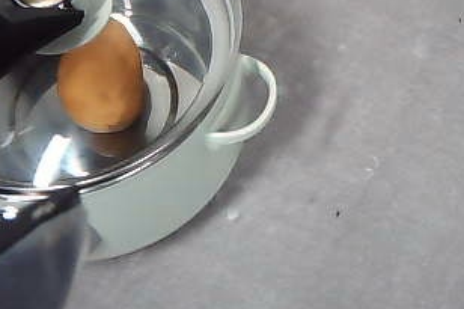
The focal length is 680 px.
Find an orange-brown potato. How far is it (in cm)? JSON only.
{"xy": [101, 73], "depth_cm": 49.7}
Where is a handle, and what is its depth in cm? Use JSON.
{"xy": [252, 65], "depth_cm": 49.5}
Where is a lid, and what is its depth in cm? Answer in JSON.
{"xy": [11, 146], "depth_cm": 54.9}
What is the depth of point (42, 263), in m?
0.109
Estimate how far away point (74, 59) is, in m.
0.493
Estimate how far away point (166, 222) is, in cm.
50.0
